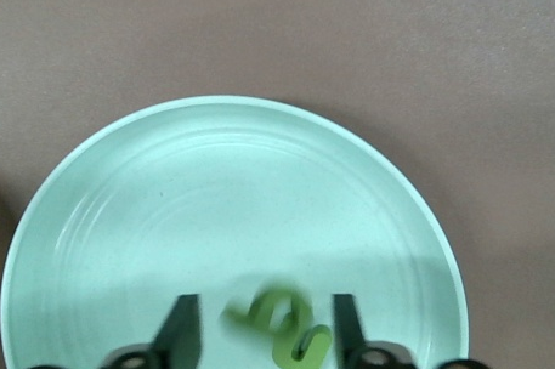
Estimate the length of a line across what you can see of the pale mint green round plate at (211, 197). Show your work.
Physical size: about 18.9 cm
Edges: (6, 265), (456, 265)
Size in pixels = 456 - 6 = 450 px
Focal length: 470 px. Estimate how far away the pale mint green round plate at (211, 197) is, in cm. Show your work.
Depth = focal length * physical size / size in pixels = 470 * 18.9 / 450 = 19.7 cm
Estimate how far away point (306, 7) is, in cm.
21.2
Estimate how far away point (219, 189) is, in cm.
21.4
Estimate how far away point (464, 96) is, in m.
0.209
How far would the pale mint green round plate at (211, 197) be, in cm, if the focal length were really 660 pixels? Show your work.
Depth = focal length * physical size / size in pixels = 660 * 18.9 / 450 = 27.7 cm
